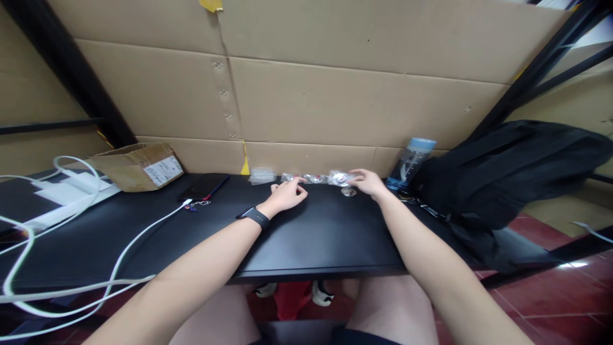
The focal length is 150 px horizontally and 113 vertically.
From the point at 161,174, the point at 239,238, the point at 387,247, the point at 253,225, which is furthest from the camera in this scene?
the point at 161,174

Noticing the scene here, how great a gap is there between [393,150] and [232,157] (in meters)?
0.586

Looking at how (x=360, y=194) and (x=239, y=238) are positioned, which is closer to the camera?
(x=239, y=238)

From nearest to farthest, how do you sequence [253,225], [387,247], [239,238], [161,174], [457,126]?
[239,238] → [253,225] → [387,247] → [161,174] → [457,126]

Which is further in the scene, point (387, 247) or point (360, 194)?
point (360, 194)

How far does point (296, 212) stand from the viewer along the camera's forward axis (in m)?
0.414

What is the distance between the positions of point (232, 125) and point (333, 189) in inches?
16.57

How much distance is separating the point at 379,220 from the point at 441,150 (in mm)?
444

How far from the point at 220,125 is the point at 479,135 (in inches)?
32.20

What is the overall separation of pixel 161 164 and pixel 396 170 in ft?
2.529

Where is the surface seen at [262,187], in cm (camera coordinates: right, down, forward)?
(-17.2, 7.5, 50.9)

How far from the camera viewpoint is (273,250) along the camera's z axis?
30.4cm

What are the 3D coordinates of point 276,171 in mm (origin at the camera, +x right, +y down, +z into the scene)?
(-142, 2, 580)

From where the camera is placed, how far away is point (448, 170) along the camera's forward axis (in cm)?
47.8

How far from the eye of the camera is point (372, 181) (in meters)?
0.420

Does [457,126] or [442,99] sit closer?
[442,99]

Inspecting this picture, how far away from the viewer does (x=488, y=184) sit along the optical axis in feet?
1.222

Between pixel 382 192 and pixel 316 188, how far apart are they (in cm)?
21.4

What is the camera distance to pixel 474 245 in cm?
34.6

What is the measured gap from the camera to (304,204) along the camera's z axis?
1.463ft

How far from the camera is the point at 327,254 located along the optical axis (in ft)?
1.046

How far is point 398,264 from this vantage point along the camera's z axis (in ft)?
1.089

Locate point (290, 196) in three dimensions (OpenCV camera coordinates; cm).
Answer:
(-5.6, 8.5, 37.7)
